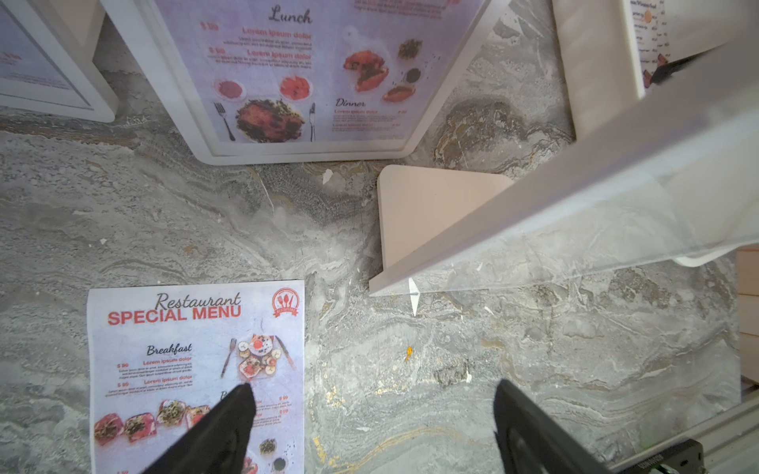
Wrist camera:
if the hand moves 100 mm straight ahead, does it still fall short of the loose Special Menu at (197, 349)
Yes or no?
No

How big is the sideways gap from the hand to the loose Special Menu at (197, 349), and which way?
From here, 127 mm to the left.

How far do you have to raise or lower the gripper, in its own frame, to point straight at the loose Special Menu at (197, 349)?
It's 64 mm down.

